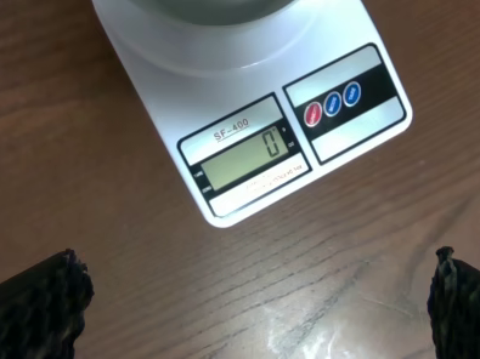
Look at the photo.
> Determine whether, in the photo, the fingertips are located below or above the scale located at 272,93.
below
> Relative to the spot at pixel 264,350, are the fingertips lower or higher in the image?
higher
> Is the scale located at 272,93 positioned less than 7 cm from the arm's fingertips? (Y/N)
N
